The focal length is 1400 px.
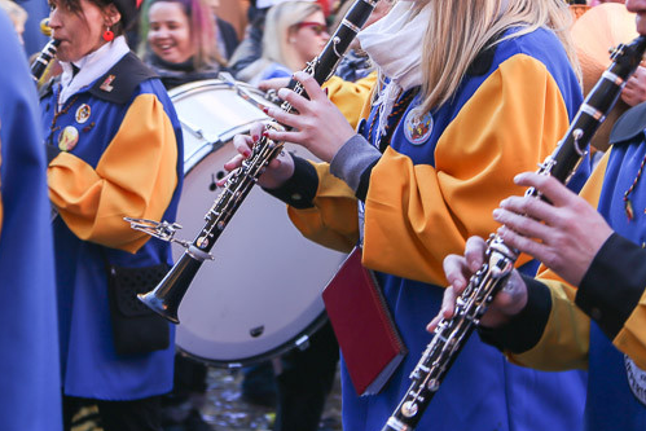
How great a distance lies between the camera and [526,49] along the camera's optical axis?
10.5ft

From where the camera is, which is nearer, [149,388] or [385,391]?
[385,391]

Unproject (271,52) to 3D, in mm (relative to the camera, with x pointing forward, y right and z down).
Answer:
(6725, -250, -787)

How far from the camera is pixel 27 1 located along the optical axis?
318 inches

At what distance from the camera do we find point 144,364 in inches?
171

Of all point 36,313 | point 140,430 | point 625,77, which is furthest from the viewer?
point 140,430

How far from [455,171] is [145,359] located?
5.03ft

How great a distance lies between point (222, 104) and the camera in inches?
215

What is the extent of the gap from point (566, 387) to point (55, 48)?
222 centimetres

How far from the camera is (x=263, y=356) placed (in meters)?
5.32

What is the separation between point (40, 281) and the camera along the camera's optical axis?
1986mm

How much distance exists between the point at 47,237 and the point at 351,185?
4.65ft

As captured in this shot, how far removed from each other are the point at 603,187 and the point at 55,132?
7.80 feet

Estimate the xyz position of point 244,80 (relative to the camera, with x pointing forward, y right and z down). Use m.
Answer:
(6.42, -0.36, -0.62)

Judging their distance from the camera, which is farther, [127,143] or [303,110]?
[127,143]

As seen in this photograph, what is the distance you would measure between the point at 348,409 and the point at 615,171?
3.52 ft

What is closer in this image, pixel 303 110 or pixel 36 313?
pixel 36 313

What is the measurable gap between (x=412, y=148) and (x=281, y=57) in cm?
340

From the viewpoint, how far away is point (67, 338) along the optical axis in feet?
14.3

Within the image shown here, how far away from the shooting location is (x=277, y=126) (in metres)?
3.50

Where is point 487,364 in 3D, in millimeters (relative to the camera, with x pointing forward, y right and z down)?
(3260, 379, 342)

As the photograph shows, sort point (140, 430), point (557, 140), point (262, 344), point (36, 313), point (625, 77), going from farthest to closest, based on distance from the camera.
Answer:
1. point (262, 344)
2. point (140, 430)
3. point (557, 140)
4. point (625, 77)
5. point (36, 313)

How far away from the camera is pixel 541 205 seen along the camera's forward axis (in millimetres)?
2311
